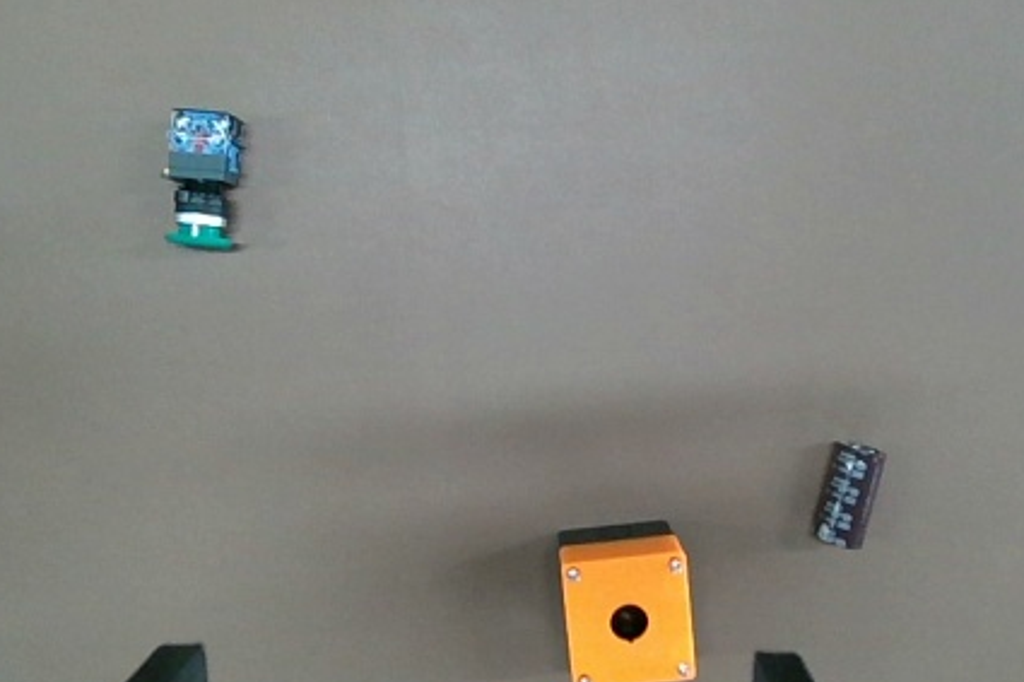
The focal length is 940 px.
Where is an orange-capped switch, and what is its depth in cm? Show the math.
Position in the image: (622, 572)
Endpoints: (564, 612), (689, 598)
Size in the image = sqrt((689 - 564)**2 + (612 - 598)**2) = 126 px
Real size ~ 7.2 cm
Depth = focal length * real size / size in the image = 940 * 7.2 / 126 = 53.7 cm
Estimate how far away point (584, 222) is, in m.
0.57
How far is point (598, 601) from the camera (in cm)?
53.4
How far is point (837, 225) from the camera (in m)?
0.58
